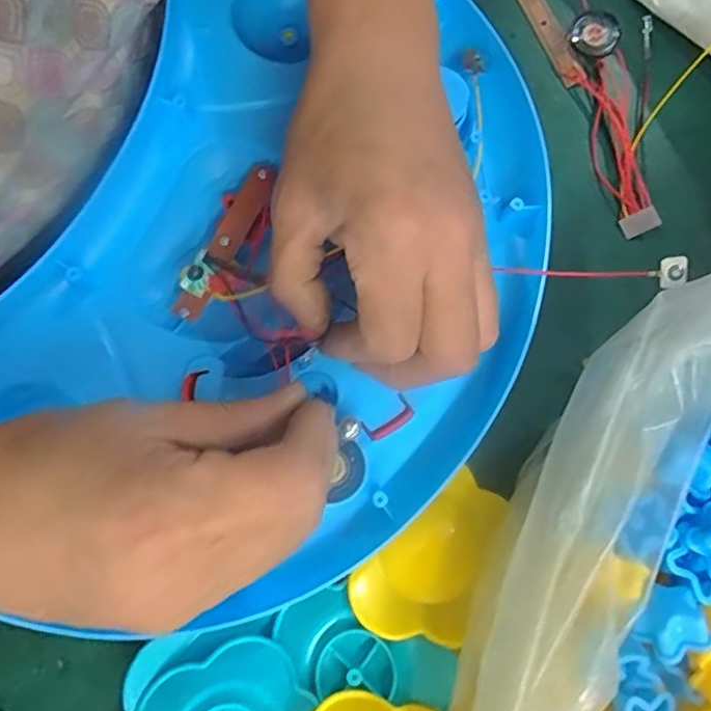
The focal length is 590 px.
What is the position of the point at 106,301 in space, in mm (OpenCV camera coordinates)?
(-111, -25, 266)

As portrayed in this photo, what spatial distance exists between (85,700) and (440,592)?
0.549 feet

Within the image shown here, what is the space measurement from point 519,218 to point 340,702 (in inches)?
8.75

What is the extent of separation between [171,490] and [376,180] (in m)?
0.111

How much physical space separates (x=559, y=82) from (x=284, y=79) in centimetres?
15.7

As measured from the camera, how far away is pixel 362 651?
10.49 inches

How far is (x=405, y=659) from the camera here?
0.855 ft

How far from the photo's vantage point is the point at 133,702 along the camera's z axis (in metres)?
0.258

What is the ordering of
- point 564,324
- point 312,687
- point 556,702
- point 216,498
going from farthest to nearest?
point 564,324
point 312,687
point 556,702
point 216,498

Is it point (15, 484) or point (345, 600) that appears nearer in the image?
point (15, 484)

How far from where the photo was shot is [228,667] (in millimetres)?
262

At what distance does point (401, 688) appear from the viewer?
25.7 cm

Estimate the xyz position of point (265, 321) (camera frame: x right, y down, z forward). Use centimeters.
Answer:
(-3.9, -1.6, 25.6)

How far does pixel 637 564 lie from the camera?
8.53 inches

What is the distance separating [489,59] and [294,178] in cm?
13.7

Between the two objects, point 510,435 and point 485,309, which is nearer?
point 485,309

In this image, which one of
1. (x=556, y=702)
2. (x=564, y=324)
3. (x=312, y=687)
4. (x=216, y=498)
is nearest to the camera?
(x=216, y=498)

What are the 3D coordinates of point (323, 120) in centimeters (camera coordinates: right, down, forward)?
(-1.1, -8.4, 20.1)

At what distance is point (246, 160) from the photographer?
0.918 feet

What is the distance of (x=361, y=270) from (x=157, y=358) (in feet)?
0.389

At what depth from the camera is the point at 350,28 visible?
0.200 meters

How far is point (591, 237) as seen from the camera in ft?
1.027

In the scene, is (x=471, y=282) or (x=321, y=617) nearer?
(x=471, y=282)
